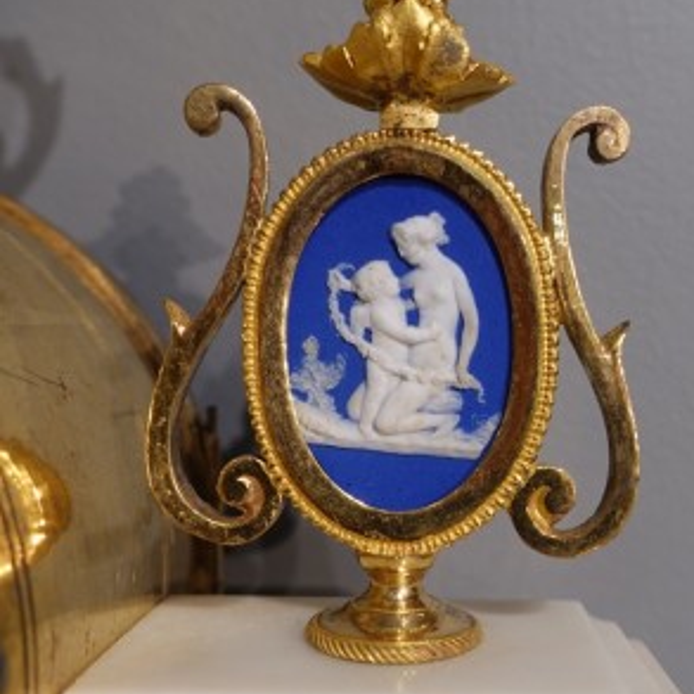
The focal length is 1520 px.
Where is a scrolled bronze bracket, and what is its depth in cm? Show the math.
Location: (190, 351)
Opposite edges: (204, 536), (228, 86)
Size in pixels = sqrt((228 - 204)**2 + (536 - 86)**2) = 451 px
Real size ~ 7.3 cm
Depth = focal length * real size / size in pixels = 1520 * 7.3 / 451 = 24.6 cm
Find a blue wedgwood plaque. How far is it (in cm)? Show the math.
Location: (399, 342)
Opposite edges: (396, 510), (401, 176)
Size in pixels = sqrt((401 - 396)**2 + (510 - 176)**2) = 334 px
Real size ~ 5.3 cm
Depth = focal length * real size / size in pixels = 1520 * 5.3 / 334 = 24.1 cm
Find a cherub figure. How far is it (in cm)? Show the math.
Location: (380, 339)
Opposite edges: (373, 437), (382, 261)
Size in pixels = sqrt((382 - 373)**2 + (437 - 261)**2) = 176 px
Real size ~ 2.8 cm
Depth = focal length * real size / size in pixels = 1520 * 2.8 / 176 = 24.2 cm
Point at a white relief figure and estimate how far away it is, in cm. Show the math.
Location: (401, 354)
Opposite edges: (387, 448), (420, 216)
Size in pixels = sqrt((420 - 387)**2 + (448 - 216)**2) = 234 px
Real size ~ 3.7 cm
Depth = focal length * real size / size in pixels = 1520 * 3.7 / 234 = 24.0 cm
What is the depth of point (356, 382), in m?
0.243
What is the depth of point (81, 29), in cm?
30.5
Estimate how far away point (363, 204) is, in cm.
24.2
